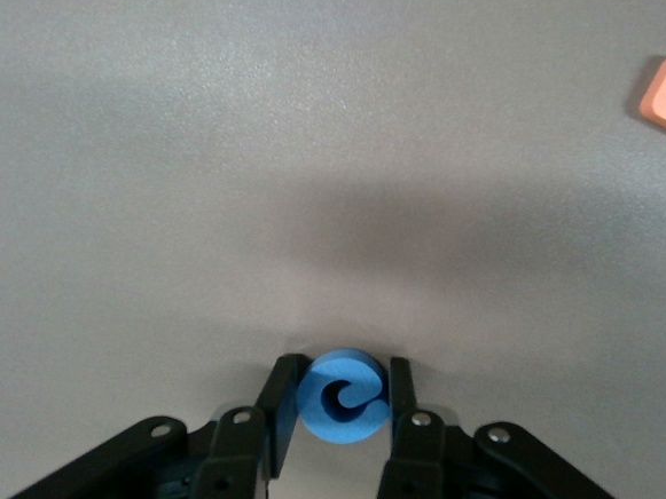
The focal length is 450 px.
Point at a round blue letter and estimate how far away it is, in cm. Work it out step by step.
Pixel: (342, 396)
Endpoints: (342, 349), (342, 443)
Span in the image = 443 - 349 = 94 px
Physical span ≈ 3.2 cm
Depth = focal length * physical span / span in the image = 450 * 3.2 / 94 = 15.3 cm
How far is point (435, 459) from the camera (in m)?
0.097
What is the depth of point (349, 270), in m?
0.152
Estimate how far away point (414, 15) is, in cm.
13.8
